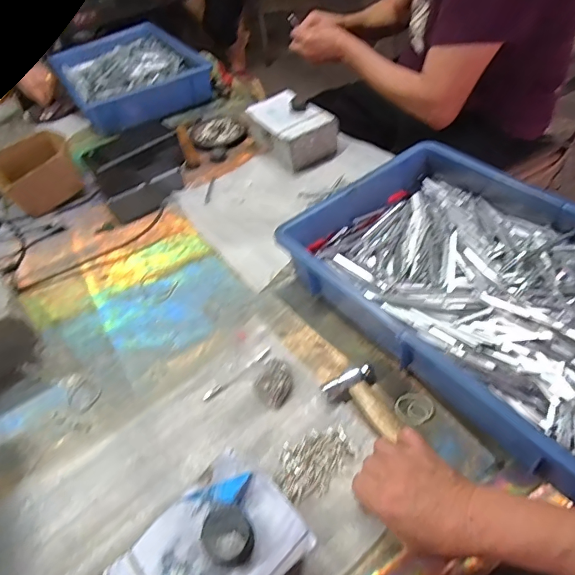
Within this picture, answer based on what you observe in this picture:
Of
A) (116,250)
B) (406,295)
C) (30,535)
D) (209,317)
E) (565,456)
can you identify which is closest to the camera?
(565,456)

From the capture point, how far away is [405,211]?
62.8cm

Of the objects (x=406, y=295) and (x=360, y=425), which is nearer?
(x=360, y=425)

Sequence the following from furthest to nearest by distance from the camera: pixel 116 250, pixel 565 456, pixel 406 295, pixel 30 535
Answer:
pixel 116 250
pixel 406 295
pixel 30 535
pixel 565 456

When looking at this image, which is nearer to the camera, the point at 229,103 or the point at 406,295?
the point at 406,295

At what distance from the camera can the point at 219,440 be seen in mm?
447

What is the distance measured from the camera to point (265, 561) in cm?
33.9

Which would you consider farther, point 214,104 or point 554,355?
point 214,104

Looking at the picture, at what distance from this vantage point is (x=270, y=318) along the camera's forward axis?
1.811 feet

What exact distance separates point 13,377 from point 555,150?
1021 mm

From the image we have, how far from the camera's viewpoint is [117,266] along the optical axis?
0.64 metres

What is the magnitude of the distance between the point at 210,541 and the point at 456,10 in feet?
2.79

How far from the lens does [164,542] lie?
0.35 meters

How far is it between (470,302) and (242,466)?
29.0cm

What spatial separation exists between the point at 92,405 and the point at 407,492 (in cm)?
34.6

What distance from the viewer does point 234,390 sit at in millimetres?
490

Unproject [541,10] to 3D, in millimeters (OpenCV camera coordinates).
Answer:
(405, -441, 710)

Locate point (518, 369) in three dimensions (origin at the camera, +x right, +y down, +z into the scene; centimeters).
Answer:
(21.9, 7.8, 42.2)

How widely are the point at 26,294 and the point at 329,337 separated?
16.67 inches

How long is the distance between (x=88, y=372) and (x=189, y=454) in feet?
0.58

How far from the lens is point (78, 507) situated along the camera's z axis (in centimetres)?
41.4

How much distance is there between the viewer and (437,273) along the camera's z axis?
1.717 feet

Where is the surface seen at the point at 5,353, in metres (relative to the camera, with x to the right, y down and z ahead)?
(-0.320, 0.075, 0.505)
